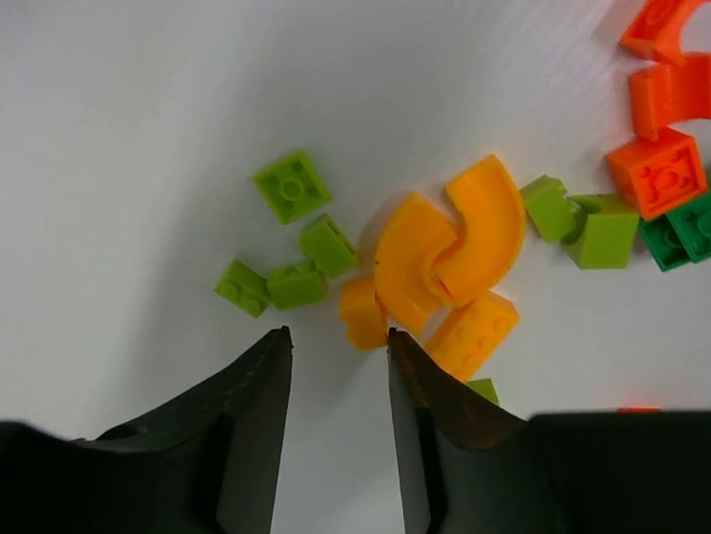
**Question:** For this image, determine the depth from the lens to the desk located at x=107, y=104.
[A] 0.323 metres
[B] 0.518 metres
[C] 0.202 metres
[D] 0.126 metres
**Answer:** D

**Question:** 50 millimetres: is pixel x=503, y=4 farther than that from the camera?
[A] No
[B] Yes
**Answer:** B

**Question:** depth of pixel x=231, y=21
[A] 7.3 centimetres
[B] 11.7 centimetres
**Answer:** B

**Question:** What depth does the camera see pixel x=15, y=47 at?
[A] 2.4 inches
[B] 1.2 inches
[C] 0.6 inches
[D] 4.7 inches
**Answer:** D

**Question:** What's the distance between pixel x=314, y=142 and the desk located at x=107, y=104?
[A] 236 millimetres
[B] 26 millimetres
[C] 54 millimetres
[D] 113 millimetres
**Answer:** C

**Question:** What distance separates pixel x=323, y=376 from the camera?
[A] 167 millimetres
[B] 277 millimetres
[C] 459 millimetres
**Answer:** A

